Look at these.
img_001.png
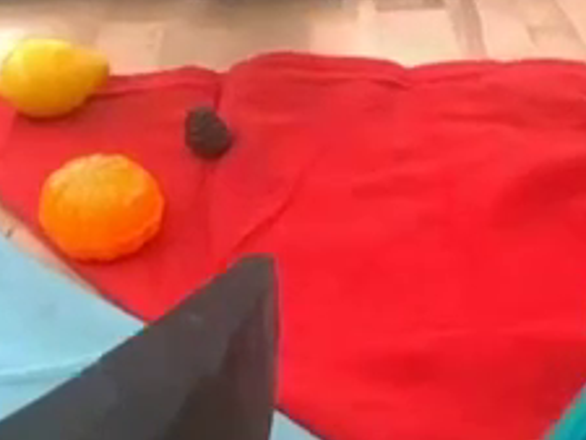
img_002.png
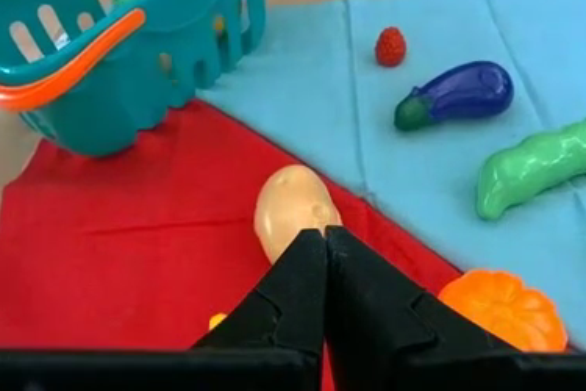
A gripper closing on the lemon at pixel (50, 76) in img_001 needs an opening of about 4.6 centimeters.
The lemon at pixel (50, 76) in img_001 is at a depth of 45.7 centimeters.
